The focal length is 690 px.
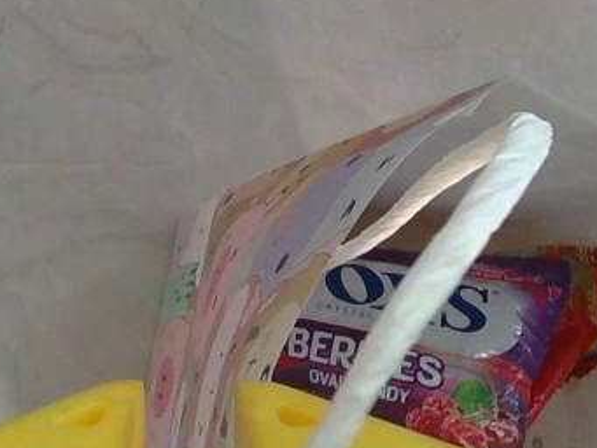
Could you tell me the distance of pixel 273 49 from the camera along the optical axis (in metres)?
0.464

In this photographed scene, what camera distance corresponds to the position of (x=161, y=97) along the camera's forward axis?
1.376 feet

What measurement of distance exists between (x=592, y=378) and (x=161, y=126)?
0.260 m

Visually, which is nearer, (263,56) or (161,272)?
(161,272)

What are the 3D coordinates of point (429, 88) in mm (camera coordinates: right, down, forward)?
(95, -101, 520)

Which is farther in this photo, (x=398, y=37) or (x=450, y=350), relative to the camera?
(x=398, y=37)

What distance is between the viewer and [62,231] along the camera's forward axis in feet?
1.232

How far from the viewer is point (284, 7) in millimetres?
475

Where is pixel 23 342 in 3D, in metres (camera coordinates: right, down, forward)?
(-0.146, 0.064, 0.356)

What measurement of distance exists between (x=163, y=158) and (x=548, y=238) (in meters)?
0.219

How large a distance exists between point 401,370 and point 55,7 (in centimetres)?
29.9

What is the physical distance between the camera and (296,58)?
0.471 metres

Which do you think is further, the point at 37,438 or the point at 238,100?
the point at 238,100

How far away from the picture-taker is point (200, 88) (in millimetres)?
433

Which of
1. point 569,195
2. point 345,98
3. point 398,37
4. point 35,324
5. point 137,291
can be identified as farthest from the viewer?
point 398,37

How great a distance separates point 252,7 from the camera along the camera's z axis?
0.463 metres

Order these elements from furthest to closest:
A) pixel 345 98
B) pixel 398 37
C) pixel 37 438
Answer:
pixel 398 37
pixel 345 98
pixel 37 438

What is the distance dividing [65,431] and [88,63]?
0.363 m

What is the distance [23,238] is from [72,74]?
4.11 inches

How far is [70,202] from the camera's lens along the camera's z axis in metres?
0.381

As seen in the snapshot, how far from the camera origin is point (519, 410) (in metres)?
0.244

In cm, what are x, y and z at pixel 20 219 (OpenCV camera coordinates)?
(-15.4, -0.2, 36.6)
